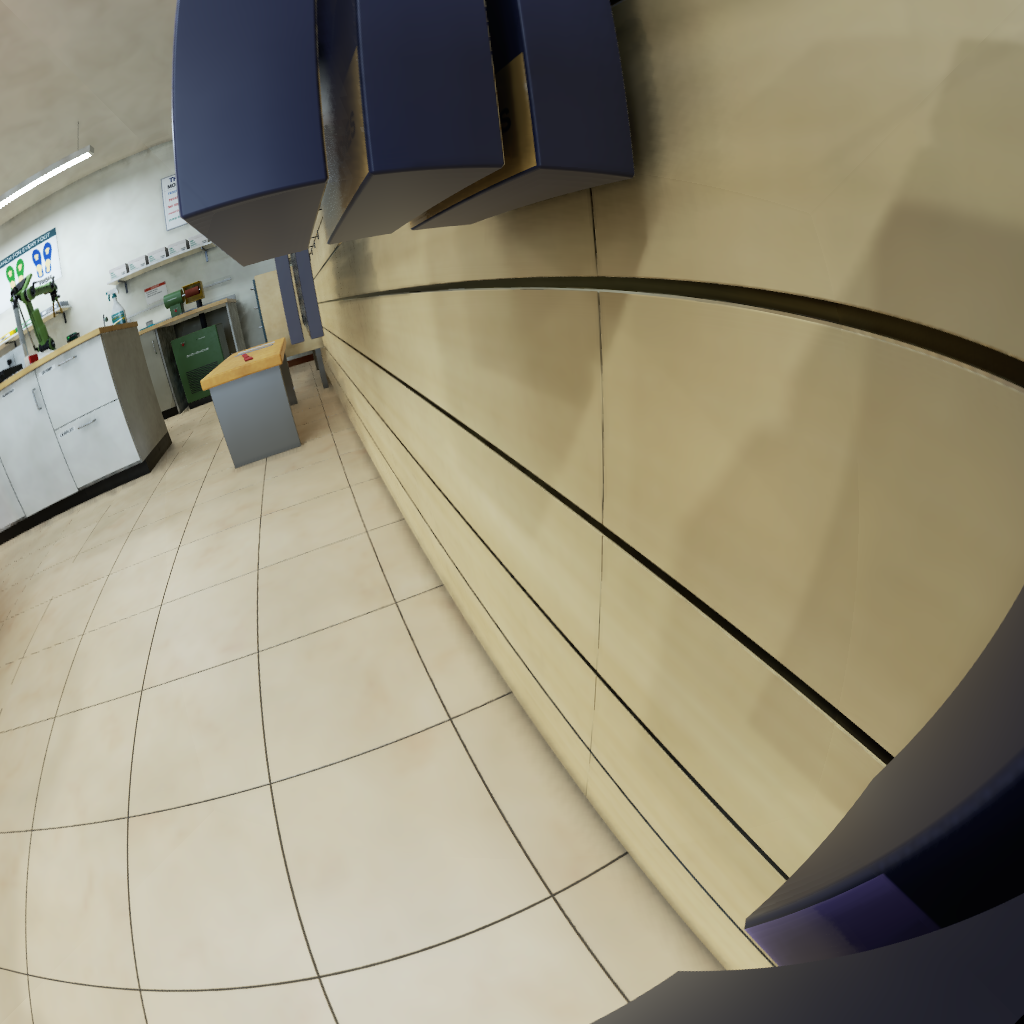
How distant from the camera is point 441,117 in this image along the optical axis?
0.096 m

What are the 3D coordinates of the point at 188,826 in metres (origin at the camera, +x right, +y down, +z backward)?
(-0.534, 0.519, -0.456)

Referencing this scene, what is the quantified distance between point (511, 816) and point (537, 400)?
54.3 cm

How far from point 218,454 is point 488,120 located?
2459mm

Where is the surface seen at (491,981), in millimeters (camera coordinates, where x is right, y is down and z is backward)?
(-24, 553, -307)

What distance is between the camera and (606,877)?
0.419 m

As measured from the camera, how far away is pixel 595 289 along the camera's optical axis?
211 millimetres

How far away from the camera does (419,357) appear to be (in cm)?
56.0

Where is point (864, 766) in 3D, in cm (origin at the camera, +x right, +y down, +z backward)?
(15.8, 11.4, -12.9)

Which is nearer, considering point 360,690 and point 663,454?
point 663,454

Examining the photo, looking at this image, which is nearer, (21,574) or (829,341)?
(829,341)

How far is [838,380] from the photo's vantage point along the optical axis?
0.114m

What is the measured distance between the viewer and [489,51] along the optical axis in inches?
3.47

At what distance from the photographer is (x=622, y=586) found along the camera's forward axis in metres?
0.286

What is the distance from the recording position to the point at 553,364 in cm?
27.4

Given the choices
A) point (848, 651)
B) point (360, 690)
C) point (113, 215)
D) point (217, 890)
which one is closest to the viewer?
point (848, 651)

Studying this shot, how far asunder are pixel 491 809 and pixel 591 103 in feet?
2.316

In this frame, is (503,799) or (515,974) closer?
(515,974)

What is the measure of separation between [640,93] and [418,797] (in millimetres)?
758

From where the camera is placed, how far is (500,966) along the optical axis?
0.325 m

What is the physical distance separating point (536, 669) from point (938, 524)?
19.32 inches

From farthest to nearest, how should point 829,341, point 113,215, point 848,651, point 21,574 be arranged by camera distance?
point 113,215, point 21,574, point 848,651, point 829,341

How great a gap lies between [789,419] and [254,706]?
90.5 centimetres
